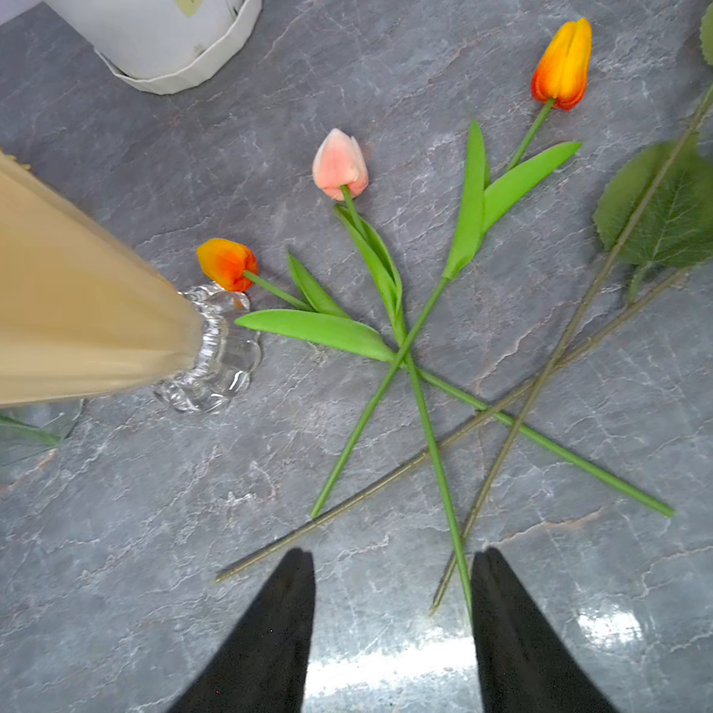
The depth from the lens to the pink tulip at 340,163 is 10.5 inches.
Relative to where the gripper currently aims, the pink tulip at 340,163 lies 1.3 inches to the left and 2.8 inches up.
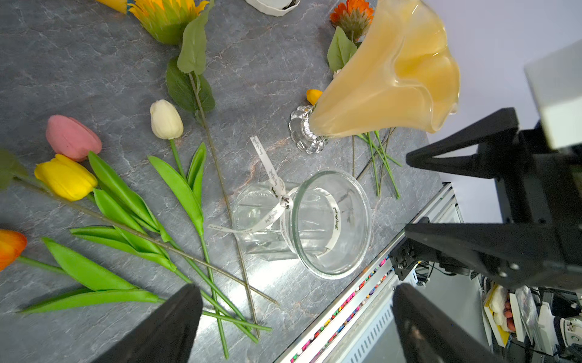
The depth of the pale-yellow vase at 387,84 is 7.8 inches.
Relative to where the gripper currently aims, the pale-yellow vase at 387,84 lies 3.6 inches to the right and 3.0 inches up.
